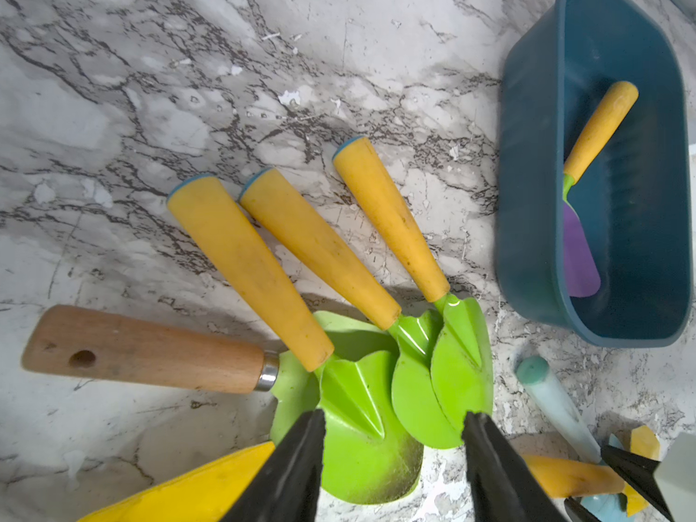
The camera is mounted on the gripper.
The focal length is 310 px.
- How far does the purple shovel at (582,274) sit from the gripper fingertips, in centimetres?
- 23.6 centimetres from the fingertips.
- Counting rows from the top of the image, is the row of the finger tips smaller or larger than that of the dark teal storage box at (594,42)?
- The row number is larger for the finger tips.
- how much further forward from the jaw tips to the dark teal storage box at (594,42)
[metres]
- Approximately 0.254 metres.
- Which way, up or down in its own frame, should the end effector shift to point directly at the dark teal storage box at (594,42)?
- Go up.
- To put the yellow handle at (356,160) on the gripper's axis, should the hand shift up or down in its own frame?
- The gripper should go up.
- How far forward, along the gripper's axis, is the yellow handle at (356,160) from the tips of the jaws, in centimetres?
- The yellow handle at (356,160): 11.6 centimetres.
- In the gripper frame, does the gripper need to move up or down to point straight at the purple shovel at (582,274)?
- Go down.
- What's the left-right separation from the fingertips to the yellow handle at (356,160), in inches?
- Best guess: 0.8 inches to the left.
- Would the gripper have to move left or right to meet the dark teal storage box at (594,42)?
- Right for the dark teal storage box at (594,42).
